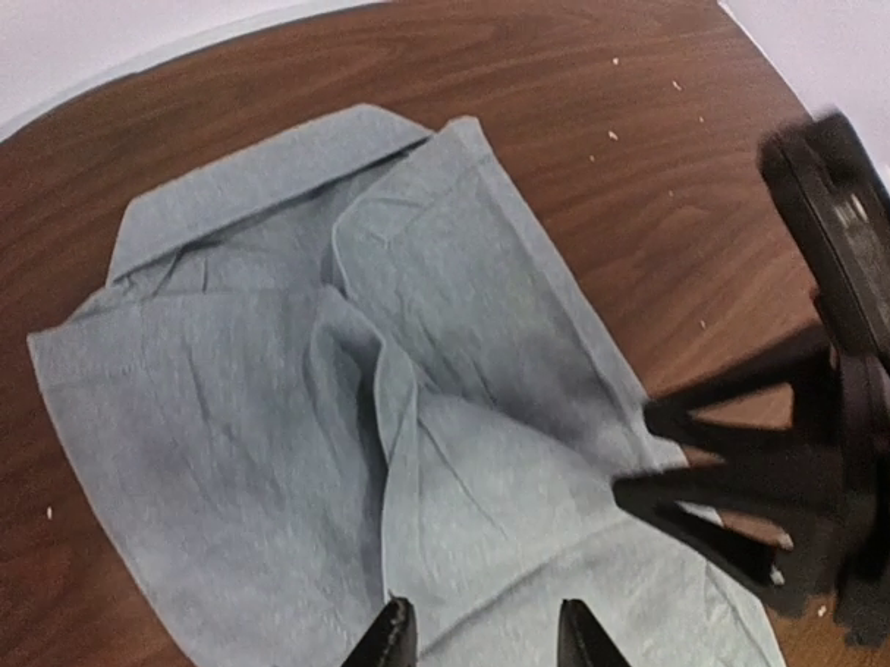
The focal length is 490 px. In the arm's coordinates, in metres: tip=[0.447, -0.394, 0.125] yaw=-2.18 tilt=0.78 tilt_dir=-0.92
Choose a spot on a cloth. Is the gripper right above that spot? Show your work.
Cloth: pixel (340, 389)
Where the gripper would land: (420, 577)
Gap right in the image: about -0.032 m
Gap up in the image: about 0.069 m
Image right, in the arm's axes = (cos(yaw), sin(yaw)) = (cos(-2.18), sin(-2.18)) = (-0.572, -0.820)
Image up, in the arm's axes = (-sin(yaw), cos(yaw)) = (0.820, -0.572)
Move = gap right * image right + gap up * image up = -0.032 * (-0.572, -0.820) + 0.069 * (0.820, -0.572) = (0.075, -0.013) m
New position = tip + move = (0.447, -0.394) + (0.075, -0.013) = (0.522, -0.407) m
Distance to move = sqrt(0.075^2 + (-0.013)^2) = 0.076 m
Lined up (within 0.02 m)? 0.076 >= 0.02, so no
